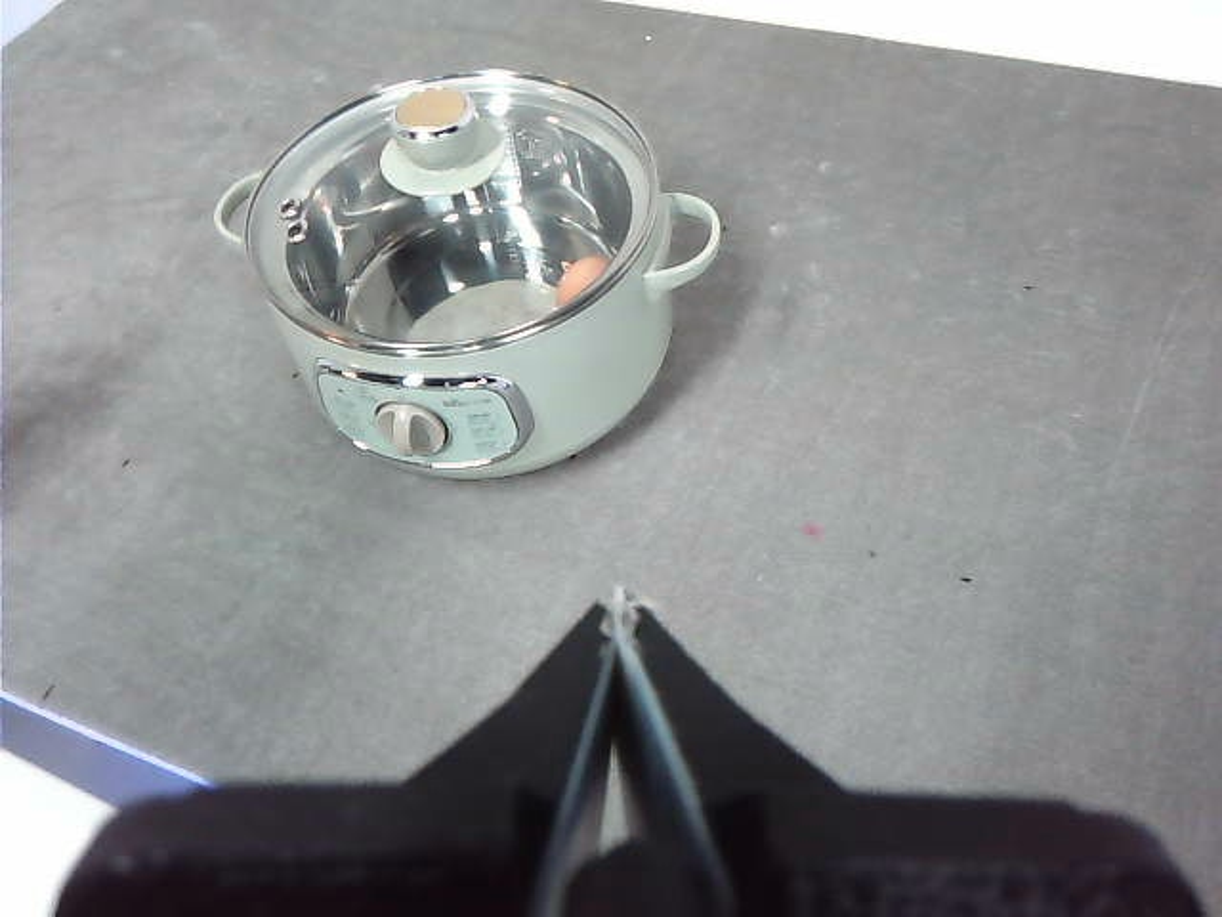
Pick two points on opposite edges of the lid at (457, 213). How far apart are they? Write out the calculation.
True size ≈ 23.8 cm
Edges: (247, 244), (655, 185)
Size in the image = √((655 - 247)² + (244 - 185)²) = 412 px
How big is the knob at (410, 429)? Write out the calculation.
True size ≈ 3.8 cm
Edges: (379, 429), (445, 429)
Size in the image = 445 - 379 = 66 px
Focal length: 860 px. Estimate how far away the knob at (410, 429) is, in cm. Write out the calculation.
Depth = focal length × true size / size in the image = 860 × 3.8 / 66 = 49.5 cm
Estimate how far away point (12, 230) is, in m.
0.71
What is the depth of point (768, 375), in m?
0.58
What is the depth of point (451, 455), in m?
0.50
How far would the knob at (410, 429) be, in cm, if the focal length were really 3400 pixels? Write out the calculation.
Depth = focal length × true size / size in the image = 3400 × 3.8 / 66 = 195.8 cm
